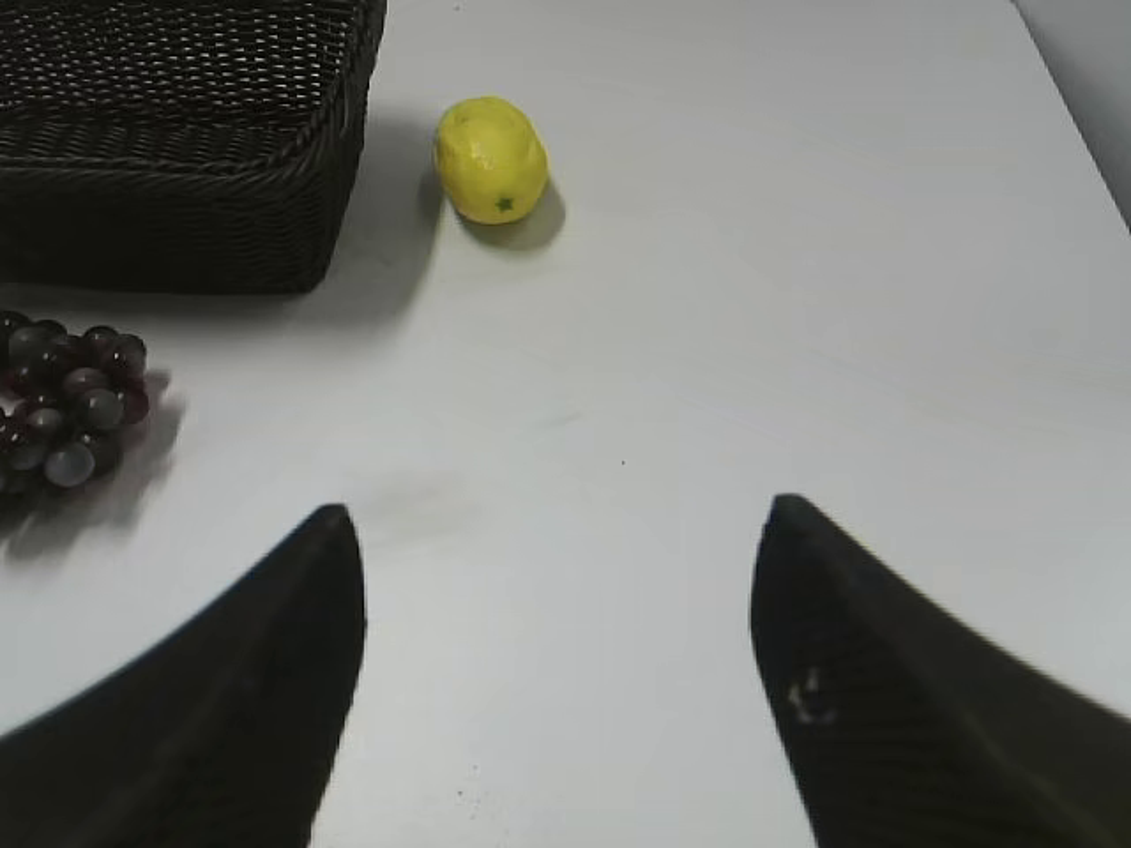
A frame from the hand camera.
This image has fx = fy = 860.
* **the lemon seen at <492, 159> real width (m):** 0.062
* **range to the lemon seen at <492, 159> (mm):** 476
